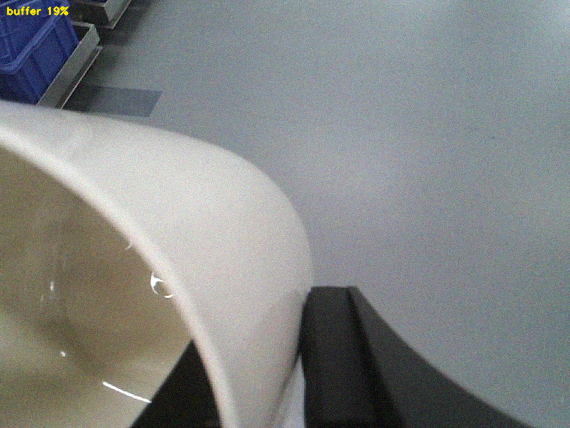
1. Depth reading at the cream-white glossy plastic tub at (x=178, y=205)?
0.3 feet or so.
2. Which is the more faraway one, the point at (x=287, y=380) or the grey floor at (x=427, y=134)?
It would be the grey floor at (x=427, y=134).
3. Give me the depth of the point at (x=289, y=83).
5.7 feet.
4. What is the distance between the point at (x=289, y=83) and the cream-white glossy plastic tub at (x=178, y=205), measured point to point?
The distance is about 5.7 feet.
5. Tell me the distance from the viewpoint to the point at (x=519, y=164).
I'd estimate 4.7 feet.
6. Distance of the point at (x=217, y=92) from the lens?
Around 5.8 feet.
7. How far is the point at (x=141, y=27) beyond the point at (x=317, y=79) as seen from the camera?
The point at (x=141, y=27) sits 1.2 feet further back.
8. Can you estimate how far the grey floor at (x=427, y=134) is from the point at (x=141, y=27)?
That's roughly 4.7 feet.
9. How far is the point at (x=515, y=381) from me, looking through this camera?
Maybe 3.4 feet.
